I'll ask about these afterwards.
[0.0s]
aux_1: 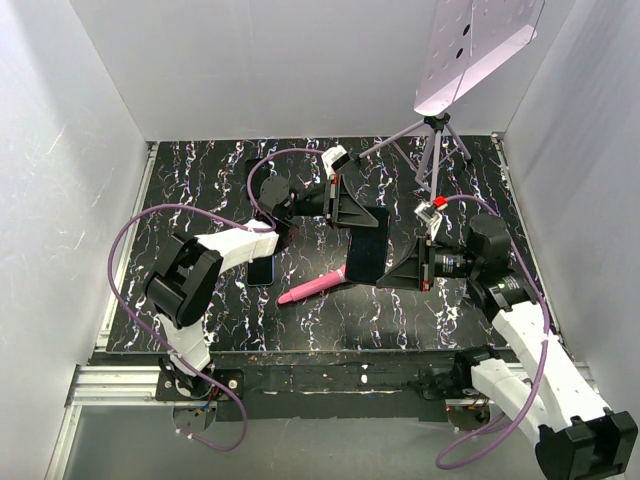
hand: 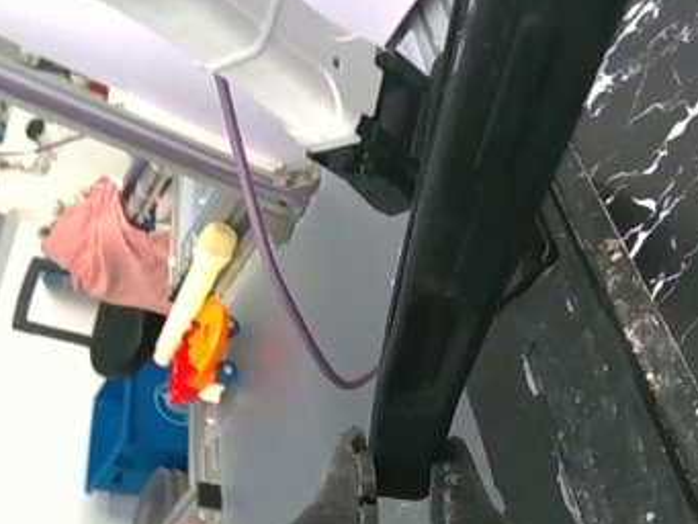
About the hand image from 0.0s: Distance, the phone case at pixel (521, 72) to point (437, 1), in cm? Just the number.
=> 77.5
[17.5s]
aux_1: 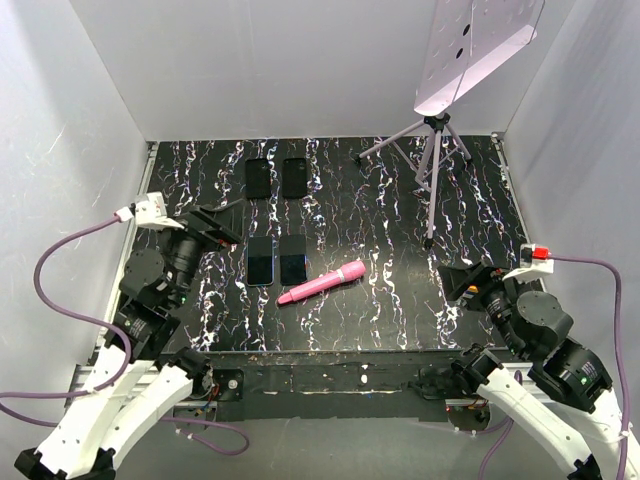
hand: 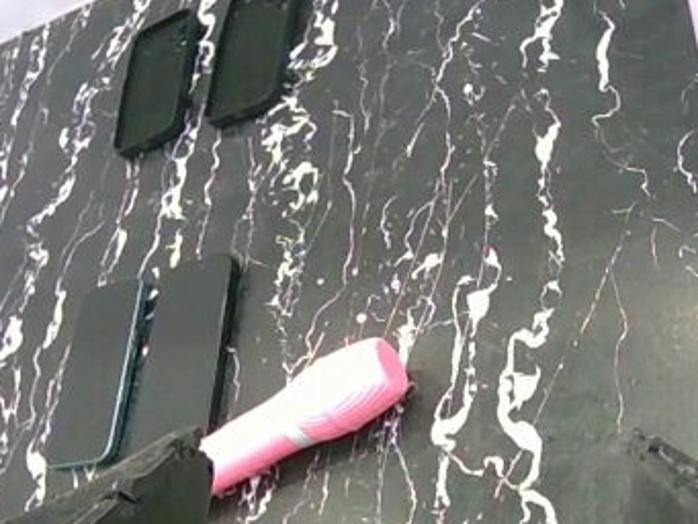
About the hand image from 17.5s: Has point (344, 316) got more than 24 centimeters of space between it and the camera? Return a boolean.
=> true
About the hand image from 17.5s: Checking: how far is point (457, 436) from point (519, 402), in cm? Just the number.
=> 3.9
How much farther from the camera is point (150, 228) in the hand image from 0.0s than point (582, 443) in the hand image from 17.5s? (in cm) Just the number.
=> 111.2
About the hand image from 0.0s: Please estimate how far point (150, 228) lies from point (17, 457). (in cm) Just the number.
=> 142.5
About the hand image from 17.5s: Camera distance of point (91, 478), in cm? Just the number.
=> 56.9
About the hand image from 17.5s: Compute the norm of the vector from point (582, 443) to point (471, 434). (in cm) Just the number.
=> 6.2
